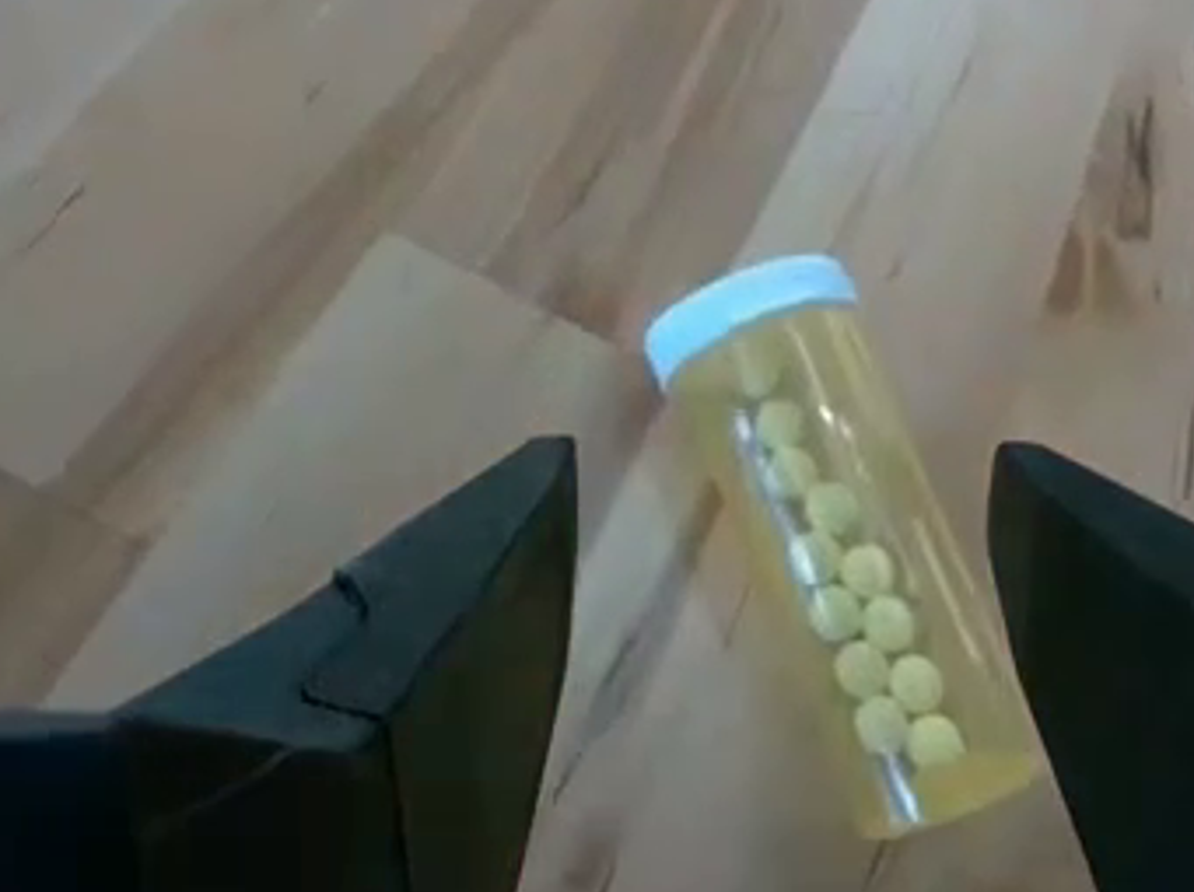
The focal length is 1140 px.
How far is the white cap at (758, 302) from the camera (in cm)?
13.9
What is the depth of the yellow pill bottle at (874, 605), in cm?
12.9
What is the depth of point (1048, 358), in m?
0.167
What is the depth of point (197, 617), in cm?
12.7
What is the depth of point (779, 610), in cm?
13.9
